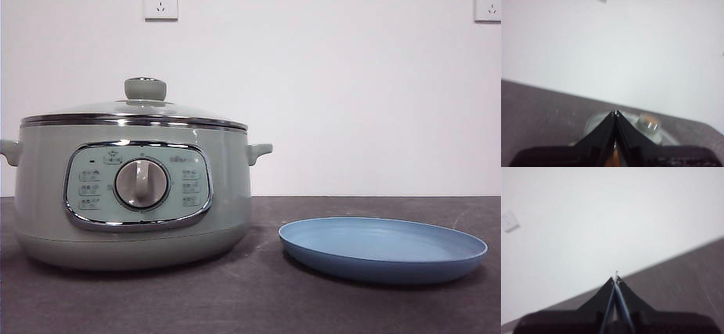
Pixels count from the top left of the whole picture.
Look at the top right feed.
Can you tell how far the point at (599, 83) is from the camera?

About 32.6 in

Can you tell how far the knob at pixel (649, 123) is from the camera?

About 11.6 in

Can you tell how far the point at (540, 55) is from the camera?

About 28.2 in

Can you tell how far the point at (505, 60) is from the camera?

About 27.1 in

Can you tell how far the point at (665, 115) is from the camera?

About 38.4 in

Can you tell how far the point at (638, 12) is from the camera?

About 28.9 in

